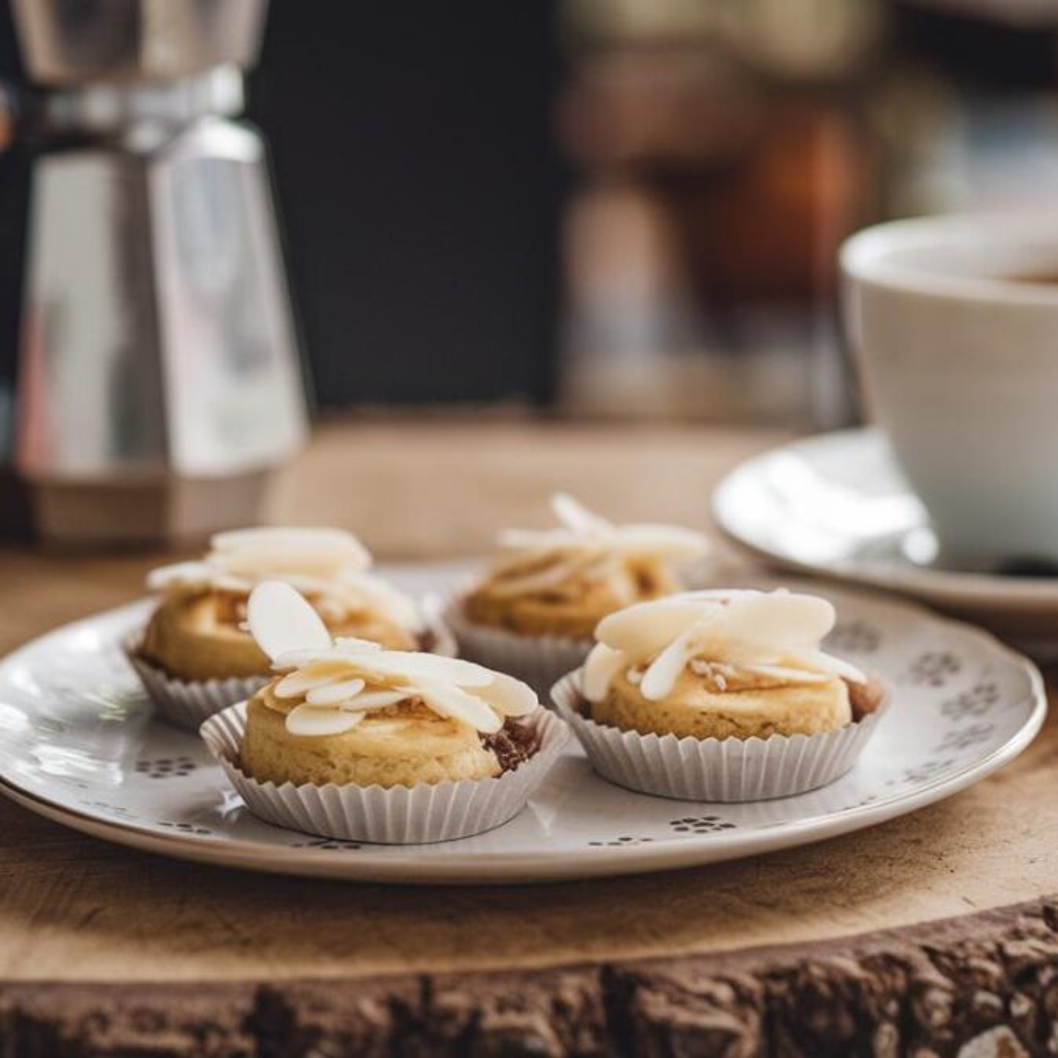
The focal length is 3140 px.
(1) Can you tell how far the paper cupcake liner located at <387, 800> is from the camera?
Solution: 477 mm
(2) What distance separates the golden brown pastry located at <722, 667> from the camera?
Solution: 511 mm
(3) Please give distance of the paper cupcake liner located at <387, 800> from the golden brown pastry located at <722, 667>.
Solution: 64 mm
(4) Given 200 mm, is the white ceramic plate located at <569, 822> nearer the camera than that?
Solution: No
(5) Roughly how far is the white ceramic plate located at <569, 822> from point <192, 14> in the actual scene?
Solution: 221 mm
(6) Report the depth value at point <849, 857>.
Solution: 498 mm
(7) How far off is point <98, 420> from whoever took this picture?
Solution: 654 mm
